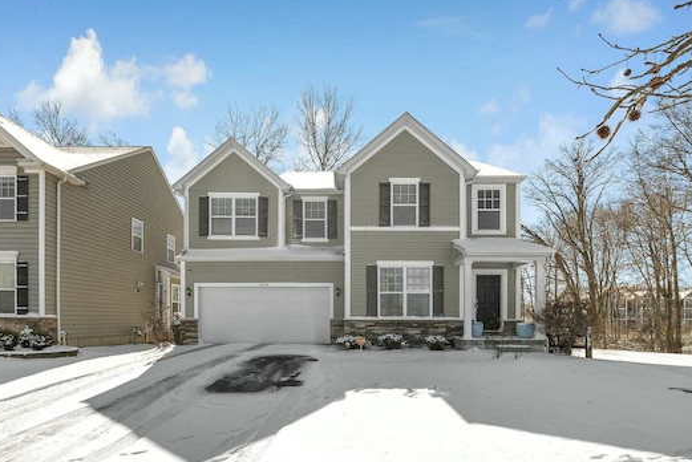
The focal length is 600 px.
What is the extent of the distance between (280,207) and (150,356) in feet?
20.5

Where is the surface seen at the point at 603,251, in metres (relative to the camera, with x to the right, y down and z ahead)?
(12.81, 1.02, 29.93)

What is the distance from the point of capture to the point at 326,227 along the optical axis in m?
20.0

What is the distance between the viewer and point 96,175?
19936mm

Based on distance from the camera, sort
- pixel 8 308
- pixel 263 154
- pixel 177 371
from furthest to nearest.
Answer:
pixel 263 154, pixel 8 308, pixel 177 371

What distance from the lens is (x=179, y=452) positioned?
6949 mm

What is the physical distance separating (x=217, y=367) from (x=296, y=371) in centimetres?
179

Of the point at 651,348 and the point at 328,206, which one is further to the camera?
the point at 651,348

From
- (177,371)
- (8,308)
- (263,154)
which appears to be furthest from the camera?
(263,154)

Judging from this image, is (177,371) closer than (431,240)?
Yes

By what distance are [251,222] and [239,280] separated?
6.49 ft

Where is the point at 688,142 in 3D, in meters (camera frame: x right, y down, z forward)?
(13.32, -3.44, 23.37)

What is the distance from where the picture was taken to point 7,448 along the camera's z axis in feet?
23.5

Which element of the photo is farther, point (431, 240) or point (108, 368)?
point (431, 240)

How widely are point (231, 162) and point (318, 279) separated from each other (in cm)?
481

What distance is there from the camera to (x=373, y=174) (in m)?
18.8

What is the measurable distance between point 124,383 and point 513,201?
1296 cm

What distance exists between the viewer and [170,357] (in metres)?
15.3

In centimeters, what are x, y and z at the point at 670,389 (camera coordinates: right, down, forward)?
(561, 275, 1046)

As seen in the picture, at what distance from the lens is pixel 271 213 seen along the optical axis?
776 inches

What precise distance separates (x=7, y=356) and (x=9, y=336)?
0.85m

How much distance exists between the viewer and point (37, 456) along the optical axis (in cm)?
681

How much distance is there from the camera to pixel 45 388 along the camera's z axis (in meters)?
11.1
